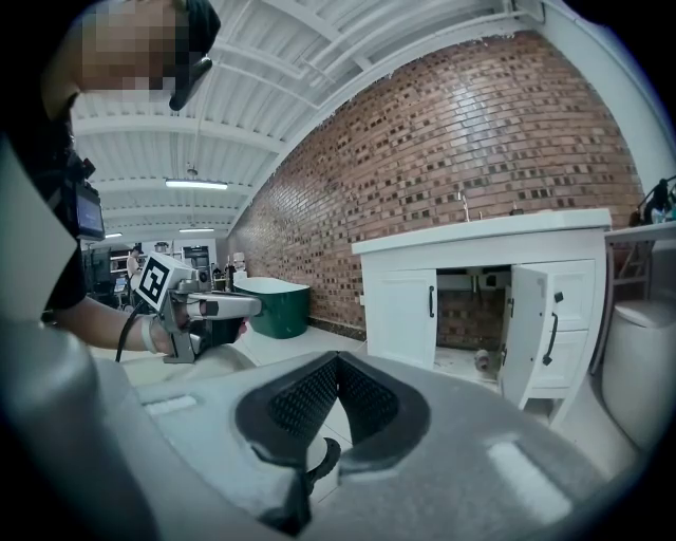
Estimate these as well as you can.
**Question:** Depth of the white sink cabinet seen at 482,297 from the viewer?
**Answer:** Roughly 0.74m

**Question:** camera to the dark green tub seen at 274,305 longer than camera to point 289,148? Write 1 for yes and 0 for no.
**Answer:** 0

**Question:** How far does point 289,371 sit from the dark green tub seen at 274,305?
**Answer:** Roughly 1.66m

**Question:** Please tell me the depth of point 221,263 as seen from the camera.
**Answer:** Roughly 5.91m

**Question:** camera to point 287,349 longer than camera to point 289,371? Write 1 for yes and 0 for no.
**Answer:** 1

